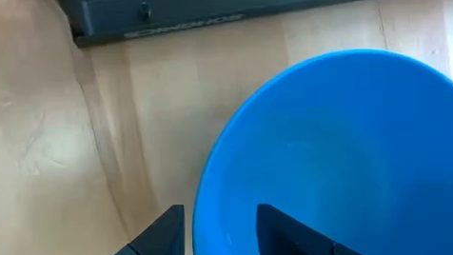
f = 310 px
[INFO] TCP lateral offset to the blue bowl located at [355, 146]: right by 6.2 centimeters
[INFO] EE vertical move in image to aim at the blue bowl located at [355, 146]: up
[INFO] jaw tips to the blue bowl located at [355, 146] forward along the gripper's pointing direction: 4.2 centimeters
